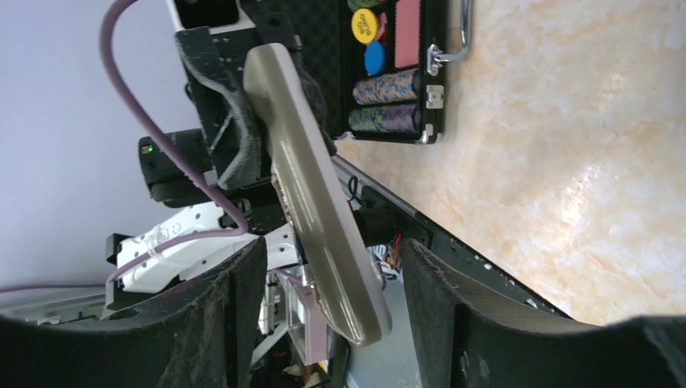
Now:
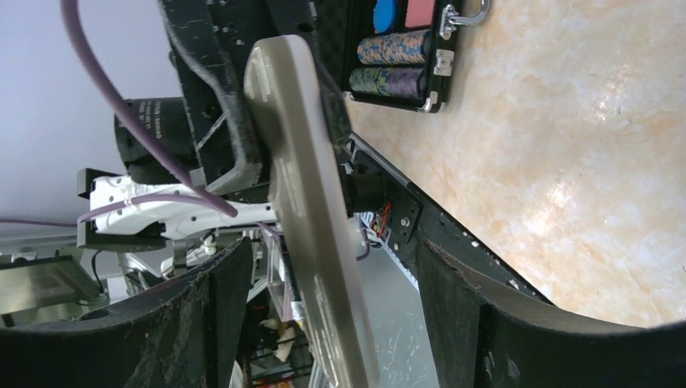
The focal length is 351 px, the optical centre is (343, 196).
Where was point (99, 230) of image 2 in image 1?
[125, 288]
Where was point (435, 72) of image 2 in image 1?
[428, 106]
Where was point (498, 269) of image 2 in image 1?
[514, 289]
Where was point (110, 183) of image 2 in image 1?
[135, 241]
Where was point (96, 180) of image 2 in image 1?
[122, 242]
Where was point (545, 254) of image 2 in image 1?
[558, 269]
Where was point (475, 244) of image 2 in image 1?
[488, 267]
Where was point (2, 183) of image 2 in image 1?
[29, 250]
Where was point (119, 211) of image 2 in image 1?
[143, 263]
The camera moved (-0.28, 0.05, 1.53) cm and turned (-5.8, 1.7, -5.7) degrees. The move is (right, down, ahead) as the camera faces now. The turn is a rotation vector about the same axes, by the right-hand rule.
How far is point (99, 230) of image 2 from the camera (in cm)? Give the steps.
Match in image 1: (125, 288)
Lens distortion: small
Corrected for the turn = (125, 288) rotated by (5.8, -1.7, 5.7) degrees = (108, 230)
Shift in x = 108 - 99 = 9 px, too small to triangulate
Depth ≈ 39.4 cm
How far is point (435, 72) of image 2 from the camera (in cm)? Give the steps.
Match in image 1: (428, 106)
Lens distortion: small
Corrected for the turn = (428, 106) rotated by (5.8, -1.7, 5.7) degrees = (430, 77)
Shift in x = 430 - 435 = -5 px, too small to triangulate
Depth ≈ 40.9 cm
